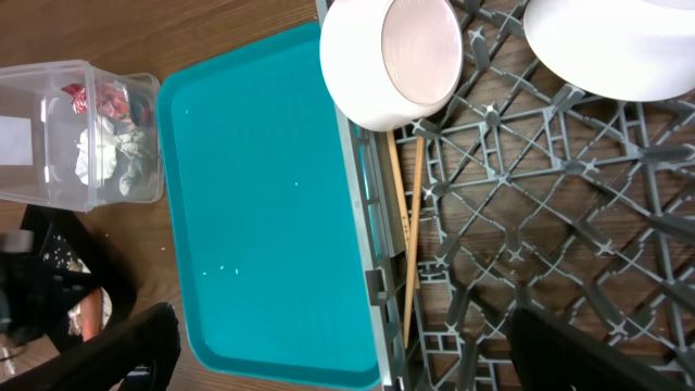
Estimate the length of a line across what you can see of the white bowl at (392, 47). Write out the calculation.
Physical size ~ 10.6 cm
Opposite edges: (321, 65), (460, 65)
Size in pixels = 460 - 321 = 139 px
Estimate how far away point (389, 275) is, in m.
0.303
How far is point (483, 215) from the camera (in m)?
0.329
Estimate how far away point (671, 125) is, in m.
0.266
